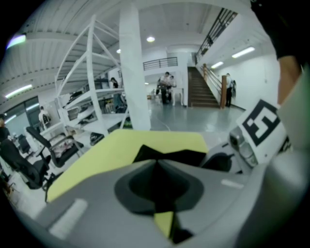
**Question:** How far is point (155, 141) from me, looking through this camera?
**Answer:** 38.8 cm

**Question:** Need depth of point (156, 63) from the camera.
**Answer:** 509.1 cm

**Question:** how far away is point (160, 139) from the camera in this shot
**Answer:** 39.4 cm

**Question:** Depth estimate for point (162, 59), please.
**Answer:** 487.5 cm

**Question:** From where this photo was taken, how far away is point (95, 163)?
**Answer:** 26.6 cm

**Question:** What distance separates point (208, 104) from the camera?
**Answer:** 243.5 cm

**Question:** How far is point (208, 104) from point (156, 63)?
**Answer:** 543.9 cm

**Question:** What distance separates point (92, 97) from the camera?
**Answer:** 53.2 cm

